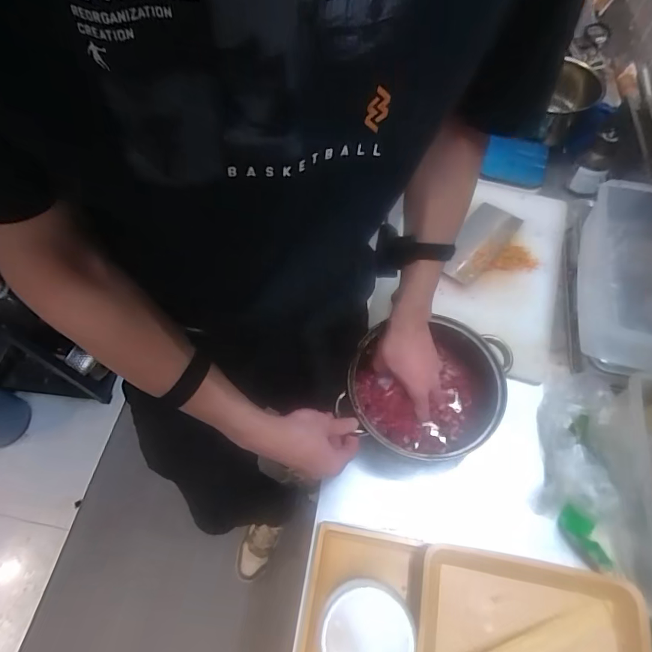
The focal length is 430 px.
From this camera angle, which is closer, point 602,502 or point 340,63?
point 340,63

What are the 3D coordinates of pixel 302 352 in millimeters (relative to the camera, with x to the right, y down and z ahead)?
(-27, 30, 498)

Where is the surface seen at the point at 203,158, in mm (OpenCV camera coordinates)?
(-81, -110, 282)

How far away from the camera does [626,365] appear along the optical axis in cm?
59.8

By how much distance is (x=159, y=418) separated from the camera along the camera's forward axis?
71.1 cm

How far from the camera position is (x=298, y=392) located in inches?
22.04

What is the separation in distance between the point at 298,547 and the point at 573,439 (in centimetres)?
88.8

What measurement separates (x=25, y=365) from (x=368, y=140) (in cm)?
165.8

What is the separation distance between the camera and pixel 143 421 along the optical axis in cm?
68.6

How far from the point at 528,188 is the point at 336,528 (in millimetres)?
708

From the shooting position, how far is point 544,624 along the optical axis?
0.502 m

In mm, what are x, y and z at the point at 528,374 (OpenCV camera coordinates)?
(321, 78, 678)

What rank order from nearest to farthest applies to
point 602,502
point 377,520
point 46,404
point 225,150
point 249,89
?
point 249,89 < point 225,150 < point 602,502 < point 377,520 < point 46,404

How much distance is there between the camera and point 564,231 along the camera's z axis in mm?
798

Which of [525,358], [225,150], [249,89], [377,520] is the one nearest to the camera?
[249,89]

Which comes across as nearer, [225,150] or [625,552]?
[225,150]

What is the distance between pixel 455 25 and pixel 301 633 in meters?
0.635

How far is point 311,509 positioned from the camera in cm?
125.6

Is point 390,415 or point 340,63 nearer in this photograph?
point 340,63

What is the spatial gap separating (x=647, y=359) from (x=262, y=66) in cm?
61.2

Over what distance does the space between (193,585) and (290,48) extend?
1415 millimetres

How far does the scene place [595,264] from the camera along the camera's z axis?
669mm

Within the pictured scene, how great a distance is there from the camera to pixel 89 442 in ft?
5.280
